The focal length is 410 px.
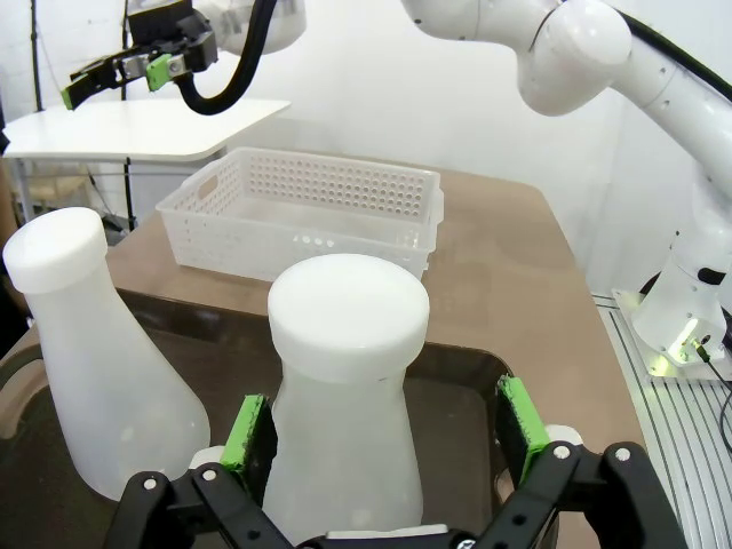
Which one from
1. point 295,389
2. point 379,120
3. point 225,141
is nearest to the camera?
point 295,389

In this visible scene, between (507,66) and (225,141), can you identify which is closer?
(225,141)

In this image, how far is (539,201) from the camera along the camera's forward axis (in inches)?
27.18

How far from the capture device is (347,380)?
4.91 inches

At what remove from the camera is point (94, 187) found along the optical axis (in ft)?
5.766

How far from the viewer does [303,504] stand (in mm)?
148

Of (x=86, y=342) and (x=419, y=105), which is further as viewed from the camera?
(x=419, y=105)

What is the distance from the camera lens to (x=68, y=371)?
0.156m

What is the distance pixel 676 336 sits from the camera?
1.815 feet

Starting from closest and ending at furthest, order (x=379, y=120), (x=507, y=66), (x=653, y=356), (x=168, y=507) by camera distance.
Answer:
(x=168, y=507), (x=653, y=356), (x=507, y=66), (x=379, y=120)

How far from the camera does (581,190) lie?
1256 mm

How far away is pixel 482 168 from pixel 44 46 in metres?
2.261

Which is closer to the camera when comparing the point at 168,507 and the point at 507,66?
the point at 168,507

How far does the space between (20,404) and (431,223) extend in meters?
0.420

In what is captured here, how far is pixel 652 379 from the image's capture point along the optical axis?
54.1 centimetres

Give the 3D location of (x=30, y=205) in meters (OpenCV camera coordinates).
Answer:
(-1.376, -0.307, 1.281)

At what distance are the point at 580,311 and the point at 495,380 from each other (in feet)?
0.636

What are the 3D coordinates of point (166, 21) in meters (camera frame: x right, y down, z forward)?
(-0.188, -0.244, 0.305)

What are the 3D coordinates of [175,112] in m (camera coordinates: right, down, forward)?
(-0.528, -0.465, 1.003)

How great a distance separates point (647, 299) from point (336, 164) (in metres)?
0.578

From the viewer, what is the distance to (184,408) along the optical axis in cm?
22.0

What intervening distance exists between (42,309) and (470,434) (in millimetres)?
283

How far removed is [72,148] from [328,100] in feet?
2.572
